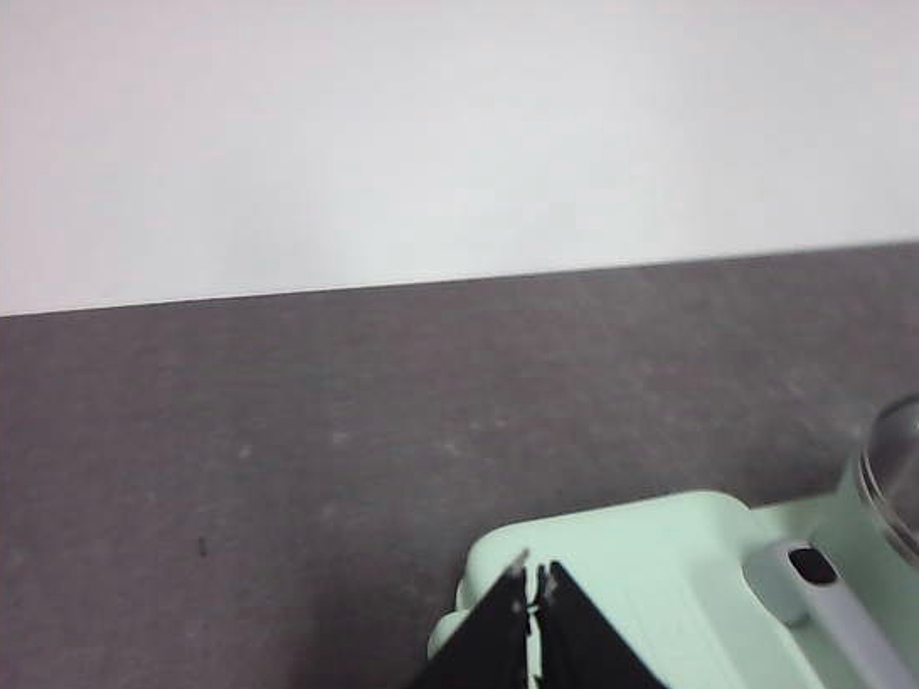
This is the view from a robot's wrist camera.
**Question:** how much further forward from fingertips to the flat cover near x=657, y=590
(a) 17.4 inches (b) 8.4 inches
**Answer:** (b)

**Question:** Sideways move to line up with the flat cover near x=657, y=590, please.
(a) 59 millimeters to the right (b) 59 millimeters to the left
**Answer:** (a)

